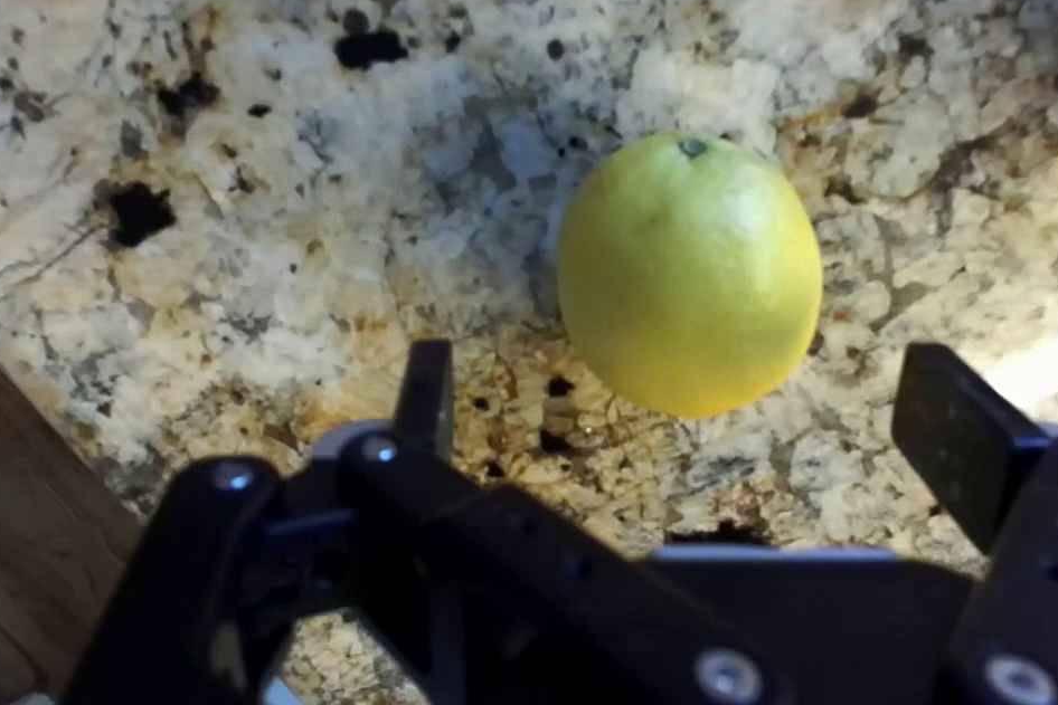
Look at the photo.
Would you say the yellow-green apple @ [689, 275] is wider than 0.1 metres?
no
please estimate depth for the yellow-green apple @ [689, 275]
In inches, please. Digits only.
6
